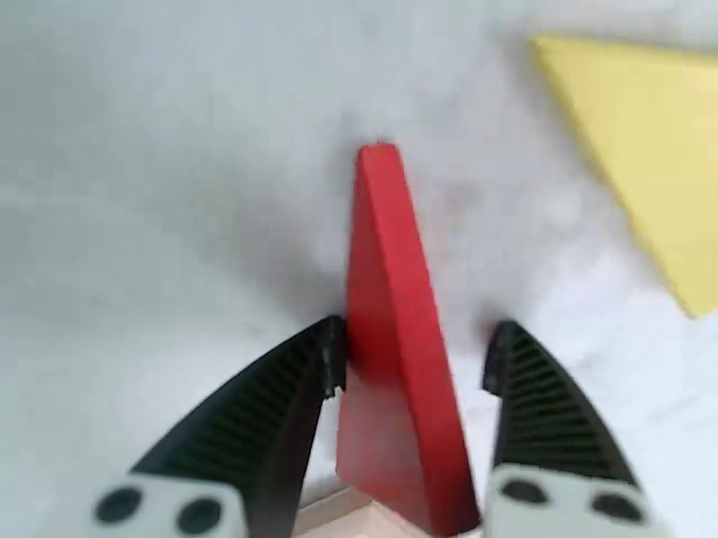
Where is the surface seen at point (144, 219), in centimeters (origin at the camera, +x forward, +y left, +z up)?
(11.1, 5.0, 1.1)

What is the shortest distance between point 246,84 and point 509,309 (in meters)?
0.077

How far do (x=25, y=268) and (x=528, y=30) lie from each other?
0.396 feet

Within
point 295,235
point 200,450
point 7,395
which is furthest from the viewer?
point 7,395

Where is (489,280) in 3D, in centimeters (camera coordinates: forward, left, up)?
(11.8, -2.7, -0.3)

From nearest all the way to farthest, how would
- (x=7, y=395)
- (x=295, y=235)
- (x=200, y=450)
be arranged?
(x=200, y=450) < (x=295, y=235) < (x=7, y=395)

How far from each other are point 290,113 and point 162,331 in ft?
0.223

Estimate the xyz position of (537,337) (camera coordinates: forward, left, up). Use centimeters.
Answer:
(12.6, -4.1, -1.7)

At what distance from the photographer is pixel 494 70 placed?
91mm

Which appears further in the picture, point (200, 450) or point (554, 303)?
point (554, 303)

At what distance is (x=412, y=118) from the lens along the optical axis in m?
0.097

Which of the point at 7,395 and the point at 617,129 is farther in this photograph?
the point at 7,395

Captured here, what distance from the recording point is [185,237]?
114mm

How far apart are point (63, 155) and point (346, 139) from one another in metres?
0.058

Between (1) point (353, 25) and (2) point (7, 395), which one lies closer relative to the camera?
(1) point (353, 25)

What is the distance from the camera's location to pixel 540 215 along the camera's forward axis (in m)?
0.107

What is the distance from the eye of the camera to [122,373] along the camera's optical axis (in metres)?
0.139

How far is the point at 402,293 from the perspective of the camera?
9.7 cm

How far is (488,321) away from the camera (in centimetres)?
12.5

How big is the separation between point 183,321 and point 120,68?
6.1 centimetres

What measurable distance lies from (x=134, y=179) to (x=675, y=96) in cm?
10.5

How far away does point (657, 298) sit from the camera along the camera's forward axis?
11.8 centimetres

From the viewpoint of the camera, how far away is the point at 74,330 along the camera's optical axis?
131 mm
